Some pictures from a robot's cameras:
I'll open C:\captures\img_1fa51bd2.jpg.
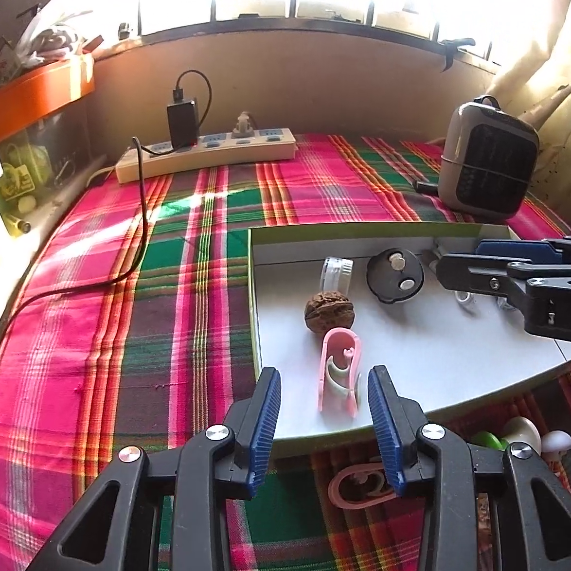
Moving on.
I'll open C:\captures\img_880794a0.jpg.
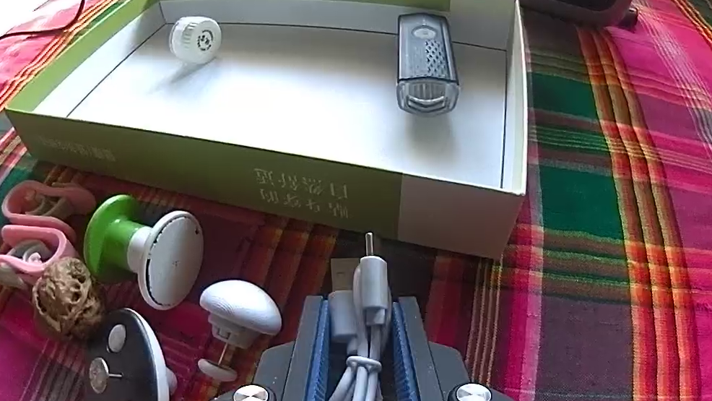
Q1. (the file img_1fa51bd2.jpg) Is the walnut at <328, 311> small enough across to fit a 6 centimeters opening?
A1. yes

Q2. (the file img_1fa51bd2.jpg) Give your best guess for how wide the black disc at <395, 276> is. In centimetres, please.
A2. Close to 4.1 centimeters.

